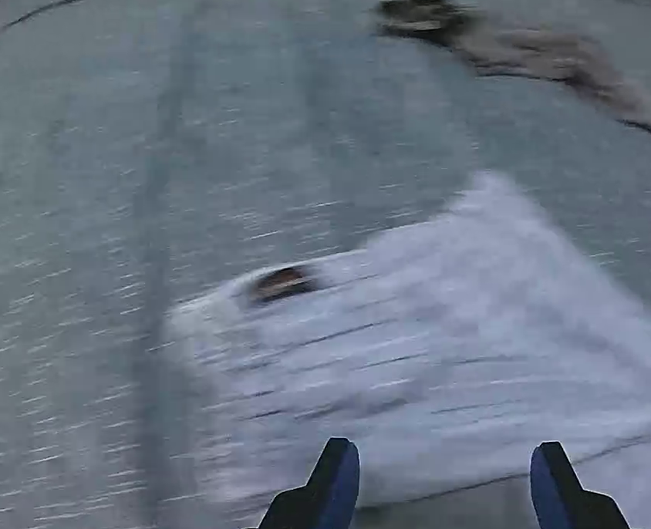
Compute the depth of the bed at [56, 231] in camera coordinates. Answer: About 25.8 centimetres
For this image, is the surface at [260, 446] less than 11 centimetres away from the camera? Answer yes or no. Answer: No
Find which of the surface at [200, 253] and the surface at [528, 129] lies farther from the camera. Answer: The surface at [528, 129]
Which object lies further away from the lens, the surface at [575, 517] or the surface at [412, 355]? Answer: The surface at [412, 355]
